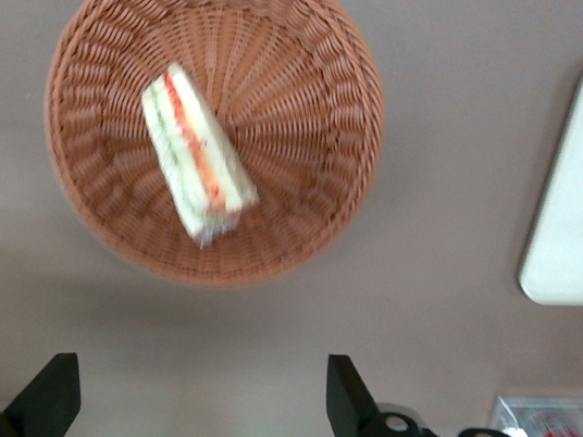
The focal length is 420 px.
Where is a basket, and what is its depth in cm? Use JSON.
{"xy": [322, 79], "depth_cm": 38.8}
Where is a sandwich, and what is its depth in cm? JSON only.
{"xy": [197, 154], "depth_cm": 32.9}
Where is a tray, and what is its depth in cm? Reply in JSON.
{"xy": [556, 241], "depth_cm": 45.7}
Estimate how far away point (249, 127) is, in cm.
40.1
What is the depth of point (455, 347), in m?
0.516
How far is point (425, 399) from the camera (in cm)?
54.9
